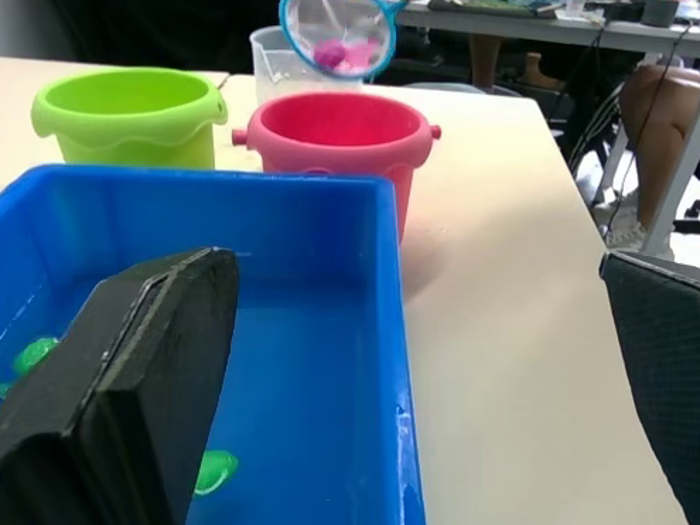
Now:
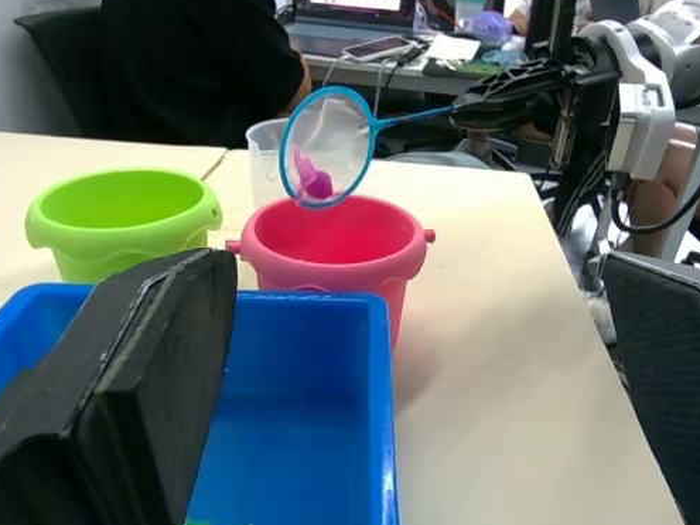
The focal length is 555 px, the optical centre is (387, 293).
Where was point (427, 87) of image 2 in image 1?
[433, 22]
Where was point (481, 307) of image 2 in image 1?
[486, 213]
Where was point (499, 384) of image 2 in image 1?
[504, 280]
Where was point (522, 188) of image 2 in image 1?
[530, 114]
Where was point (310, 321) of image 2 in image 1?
[317, 203]
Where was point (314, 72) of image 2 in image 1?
hidden
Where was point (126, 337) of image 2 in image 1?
on the gripper
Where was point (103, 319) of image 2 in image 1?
on the gripper
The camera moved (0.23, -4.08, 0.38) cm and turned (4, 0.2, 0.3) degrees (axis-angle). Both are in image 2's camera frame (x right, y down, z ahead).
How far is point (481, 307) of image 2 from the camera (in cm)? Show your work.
In image 1: (486, 213)
Lens distortion: small
Without the rotation = (486, 213) rotated by (-4, -0.2, -0.3) degrees = (483, 252)
Parallax in y = 252 - 307 = -55 px
Pixels from centre = 252 - 293 = -41 px
Depth = (focal length * move down - pixels from centre * move ahead) / parallax = (555 * (-4.08) - (-41) * 0.38) / (-55) = (-2264.4 - (-15.58)) / (-55) = -2248.82 / (-55) = 40.9 cm
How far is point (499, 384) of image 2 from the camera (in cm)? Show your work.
In image 1: (504, 280)
Lens distortion: small
Without the rotation = (504, 280) rotated by (-4, -0.2, -0.3) degrees = (502, 318)
Parallax in y = 318 - 384 = -66 px
Pixels from centre = 318 - 293 = 25 px
Depth = (focal length * move down - pixels from centre * move ahead) / parallax = (555 * (-4.08) - 25 * 0.38) / (-66) = (-2264.4 - 9.5) / (-66) = -2273.9 / (-66) = 34.5 cm
